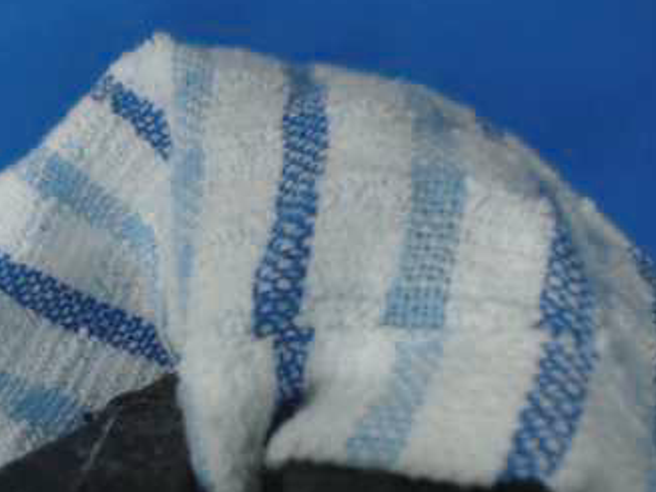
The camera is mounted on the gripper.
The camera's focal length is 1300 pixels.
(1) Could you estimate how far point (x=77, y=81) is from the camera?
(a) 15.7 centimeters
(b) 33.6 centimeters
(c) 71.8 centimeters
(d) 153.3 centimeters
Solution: b
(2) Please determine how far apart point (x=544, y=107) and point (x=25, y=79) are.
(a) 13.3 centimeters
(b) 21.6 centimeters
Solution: a
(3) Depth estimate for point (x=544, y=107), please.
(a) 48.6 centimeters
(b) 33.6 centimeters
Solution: b
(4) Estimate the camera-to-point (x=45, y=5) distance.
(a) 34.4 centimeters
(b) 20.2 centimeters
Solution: a
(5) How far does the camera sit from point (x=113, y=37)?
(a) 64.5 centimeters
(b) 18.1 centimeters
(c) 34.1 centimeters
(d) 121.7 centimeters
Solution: c
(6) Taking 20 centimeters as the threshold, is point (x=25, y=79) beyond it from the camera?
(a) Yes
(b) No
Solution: a
